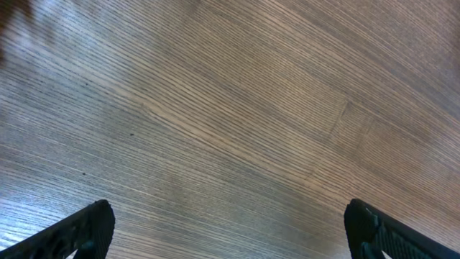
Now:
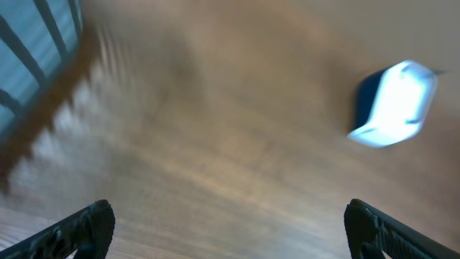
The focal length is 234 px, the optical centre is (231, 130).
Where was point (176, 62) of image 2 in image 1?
out of view
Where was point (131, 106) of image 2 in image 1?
[134, 23]
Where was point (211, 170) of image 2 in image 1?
[259, 140]
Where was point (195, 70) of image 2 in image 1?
out of view
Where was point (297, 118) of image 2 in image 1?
[399, 65]
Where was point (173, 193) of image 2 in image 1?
[200, 172]
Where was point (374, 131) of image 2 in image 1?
out of view
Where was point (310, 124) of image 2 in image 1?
[417, 76]
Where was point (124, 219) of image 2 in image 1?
[128, 205]
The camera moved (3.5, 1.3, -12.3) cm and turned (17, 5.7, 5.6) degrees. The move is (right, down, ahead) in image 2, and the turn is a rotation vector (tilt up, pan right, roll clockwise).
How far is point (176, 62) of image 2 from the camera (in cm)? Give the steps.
Match in image 1: out of view, so can't triangulate
Estimated depth ≈ 34.0 cm
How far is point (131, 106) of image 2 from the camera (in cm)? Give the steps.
Match in image 1: (134, 23)
Lens distortion: small
With the camera's turn undone = (134, 23) rotated by (-17, -5.7, -5.6) degrees = (108, 106)
Shift in x = 108 - 131 = -23 px
Pixels from centre = 108 - 231 = -123 px
Depth = (focal length * move right - pixels from centre * move ahead) / shift = (234 * 3.5 - (-123) * (-12.3)) / (-23) = (819 - 1512.9) / (-23) = -693.9 / (-23) = 30.2 cm
